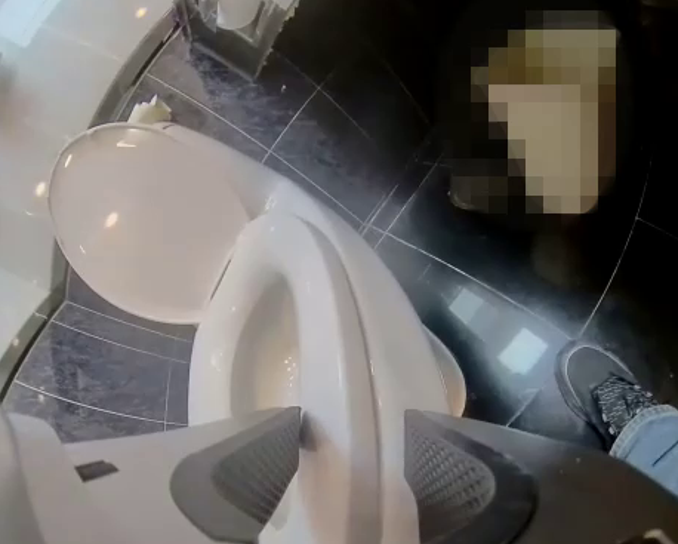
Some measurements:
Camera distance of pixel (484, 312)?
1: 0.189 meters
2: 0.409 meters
2
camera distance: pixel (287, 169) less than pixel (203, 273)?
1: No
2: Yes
1
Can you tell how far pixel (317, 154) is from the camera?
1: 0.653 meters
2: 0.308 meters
1
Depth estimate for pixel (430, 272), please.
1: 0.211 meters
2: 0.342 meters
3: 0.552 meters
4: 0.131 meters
3
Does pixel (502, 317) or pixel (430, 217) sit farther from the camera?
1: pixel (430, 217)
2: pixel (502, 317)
1
